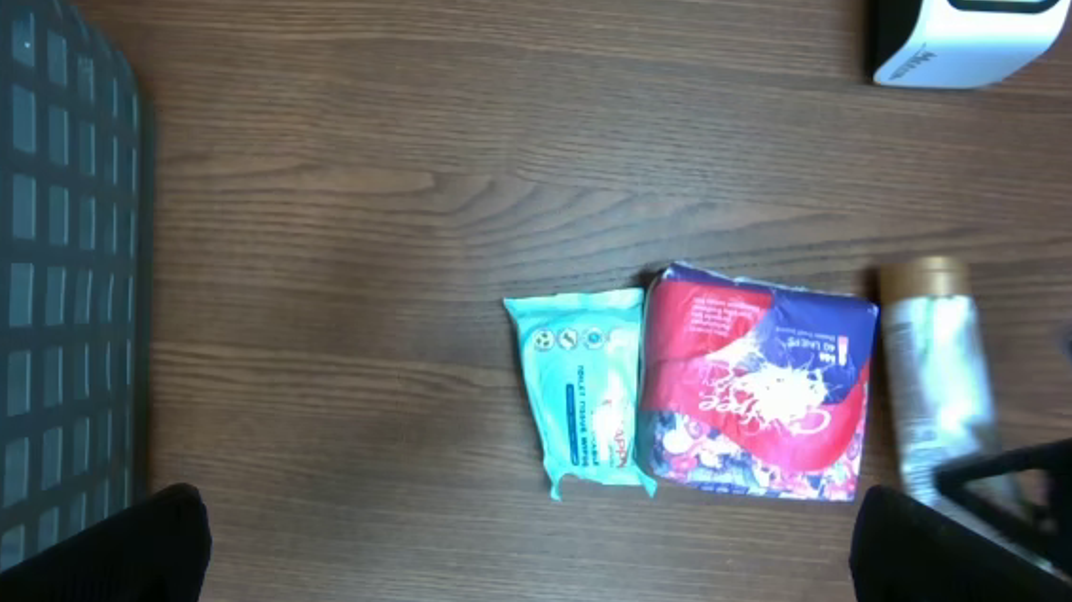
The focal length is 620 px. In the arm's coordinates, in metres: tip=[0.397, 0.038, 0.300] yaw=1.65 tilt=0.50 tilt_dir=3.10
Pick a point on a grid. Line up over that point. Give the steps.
Grid: pixel (31, 222)
Going straight down, the gripper lands at: (487, 372)
Gap right in the image ≈ -0.196 m
Gap up in the image ≈ 0.073 m
Image right, in the arm's axes = (cos(yaw), sin(yaw)) = (cos(1.65), sin(1.65)) = (-0.079, 0.997)
Image up, in the arm's axes = (-sin(yaw), cos(yaw)) = (-0.997, -0.079)
Move = gap right * image right + gap up * image up = -0.196 * (-0.079, 0.997) + 0.073 * (-0.997, -0.079) = (-0.057, -0.201) m
New position = tip + move = (0.397, 0.038) + (-0.057, -0.201) = (0.340, -0.163) m
Length of the move = sqrt((-0.057)^2 + (-0.201)^2) = 0.209 m
Lined up to begin with (within 0.02 m)? 0.209 >= 0.02, so no
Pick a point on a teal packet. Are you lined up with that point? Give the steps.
Teal packet: pixel (578, 328)
Going straight down, the gripper lands at: (487, 372)
Gap right in the image ≈ 0.055 m
Gap up in the image ≈ 0.029 m
Image right, in the arm's axes = (cos(yaw), sin(yaw)) = (cos(1.65), sin(1.65)) = (-0.079, 0.997)
Image up, in the arm's axes = (-sin(yaw), cos(yaw)) = (-0.997, -0.079)
Move = gap right * image right + gap up * image up = 0.055 * (-0.079, 0.997) + 0.029 * (-0.997, -0.079) = (-0.033, 0.053) m
New position = tip + move = (0.397, 0.038) + (-0.033, 0.053) = (0.364, 0.091) m
Length of the move = sqrt((-0.033)^2 + 0.053^2) = 0.062 m
Lined up (within 0.02 m)? 0.062 >= 0.02, so no
